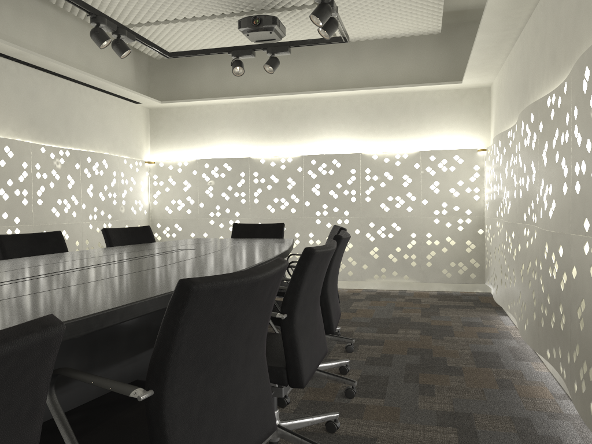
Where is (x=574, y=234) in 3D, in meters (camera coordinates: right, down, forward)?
(1.09, 0.05, 2.01)

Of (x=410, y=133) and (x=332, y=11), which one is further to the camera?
(x=410, y=133)

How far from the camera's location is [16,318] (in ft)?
3.53

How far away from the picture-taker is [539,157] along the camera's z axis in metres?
2.60

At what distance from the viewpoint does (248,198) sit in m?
5.50

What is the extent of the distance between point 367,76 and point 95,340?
4413mm

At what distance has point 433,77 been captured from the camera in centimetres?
514

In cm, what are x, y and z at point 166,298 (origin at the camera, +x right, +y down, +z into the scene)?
(-35, 20, 137)

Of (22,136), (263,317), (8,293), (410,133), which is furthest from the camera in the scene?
(410,133)

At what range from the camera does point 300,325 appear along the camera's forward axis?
65.2 inches

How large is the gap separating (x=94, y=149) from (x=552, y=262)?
414 cm

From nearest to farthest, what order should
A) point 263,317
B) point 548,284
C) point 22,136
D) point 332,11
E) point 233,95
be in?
point 263,317 < point 548,284 < point 332,11 < point 22,136 < point 233,95

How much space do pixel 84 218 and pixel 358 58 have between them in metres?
3.13

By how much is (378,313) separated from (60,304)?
3237mm

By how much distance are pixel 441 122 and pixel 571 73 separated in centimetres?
316

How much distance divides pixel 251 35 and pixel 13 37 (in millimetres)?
1834

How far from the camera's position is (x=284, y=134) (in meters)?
5.53

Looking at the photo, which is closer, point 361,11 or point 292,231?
point 361,11

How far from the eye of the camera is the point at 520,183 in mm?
3139

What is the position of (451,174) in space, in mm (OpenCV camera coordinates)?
(1515, -464, 4984)

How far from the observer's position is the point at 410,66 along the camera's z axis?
519 centimetres

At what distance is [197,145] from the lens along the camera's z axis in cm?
578

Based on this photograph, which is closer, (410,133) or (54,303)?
(54,303)
